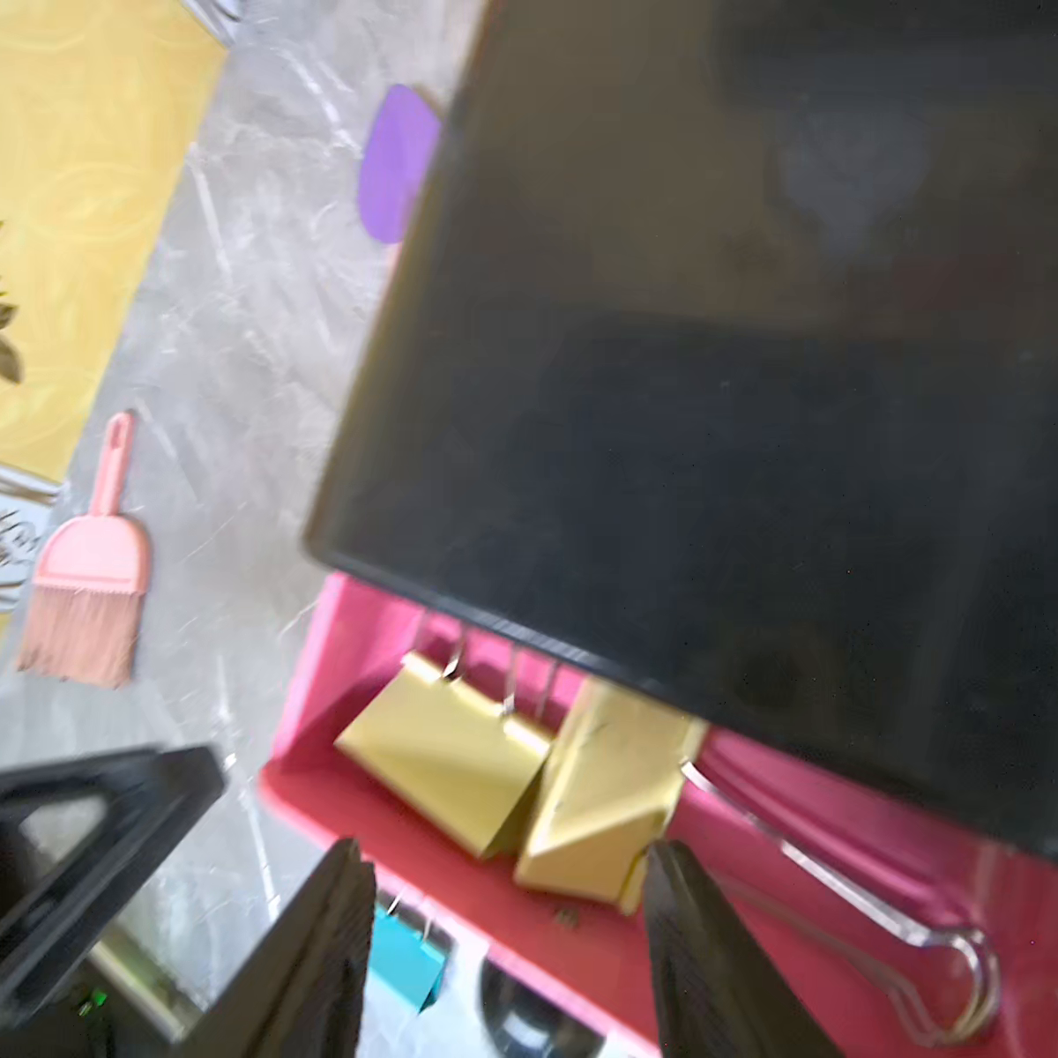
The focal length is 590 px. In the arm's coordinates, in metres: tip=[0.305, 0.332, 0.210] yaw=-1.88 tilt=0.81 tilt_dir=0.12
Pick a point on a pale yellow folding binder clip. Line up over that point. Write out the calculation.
Pale yellow folding binder clip: pixel (612, 784)
Going straight down, the gripper lands at: (585, 817)
Error right in the picture ≈ 0.006 m
Error up in the picture ≈ 0.007 m
Picture right, in the arm's axes = (cos(yaw), sin(yaw)) = (cos(-1.88), sin(-1.88)) = (-0.304, -0.953)
Picture up, in the arm's axes = (-sin(yaw), cos(yaw)) = (0.953, -0.304)
Move = error right × picture right + error up × picture up = 0.006 × (-0.304, -0.953) + 0.007 × (0.953, -0.304) = (0.005, -0.008) m
Goal = tip + move = (0.305, 0.332) + (0.005, -0.008) = (0.310, 0.324) m
Distance to move = √(0.005² + (-0.008)²) = 0.009 m
Lined up already (within 0.02 m)? 0.009 < 0.02, so yes
